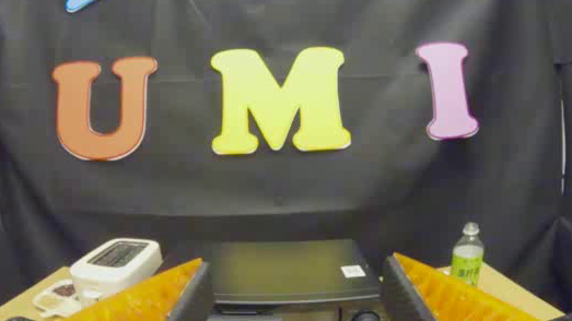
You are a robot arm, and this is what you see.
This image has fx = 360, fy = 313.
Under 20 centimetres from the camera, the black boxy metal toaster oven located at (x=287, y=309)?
no
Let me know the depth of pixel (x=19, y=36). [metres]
about 0.822 metres
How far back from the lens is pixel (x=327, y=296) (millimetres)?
about 422 millimetres
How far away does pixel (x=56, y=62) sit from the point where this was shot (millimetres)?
about 863 millimetres
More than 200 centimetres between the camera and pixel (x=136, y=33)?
no
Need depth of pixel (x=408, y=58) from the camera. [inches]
about 35.4 inches
